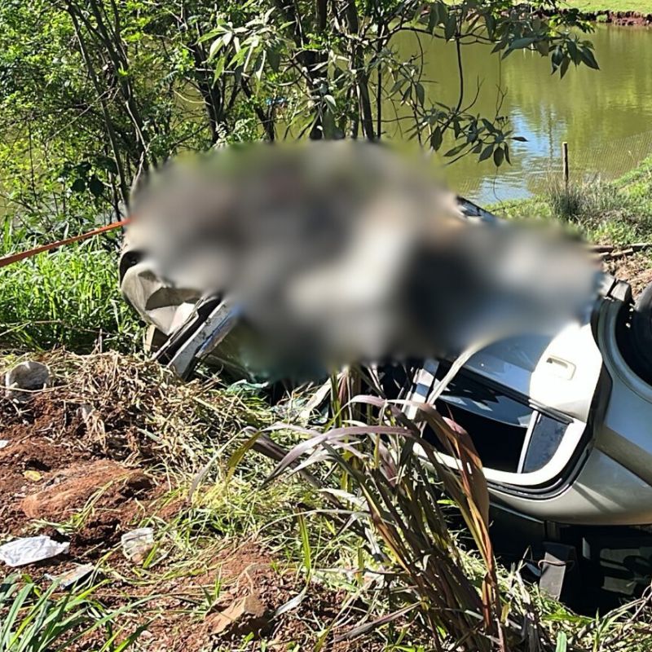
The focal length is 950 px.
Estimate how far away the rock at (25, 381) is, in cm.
390.0
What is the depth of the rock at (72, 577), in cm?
274.4
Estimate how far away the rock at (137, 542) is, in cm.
293.2
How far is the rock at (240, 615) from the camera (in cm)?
245.1
